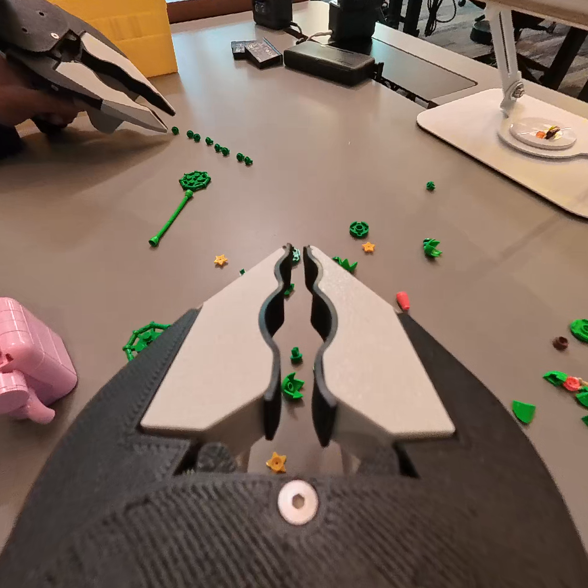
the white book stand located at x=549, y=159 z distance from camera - 0.314 m.
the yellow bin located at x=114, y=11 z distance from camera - 0.394 m.
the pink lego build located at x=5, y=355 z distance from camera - 0.158 m.
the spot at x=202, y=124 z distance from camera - 0.383 m.
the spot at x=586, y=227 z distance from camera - 0.262 m.
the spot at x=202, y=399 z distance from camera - 0.071 m.
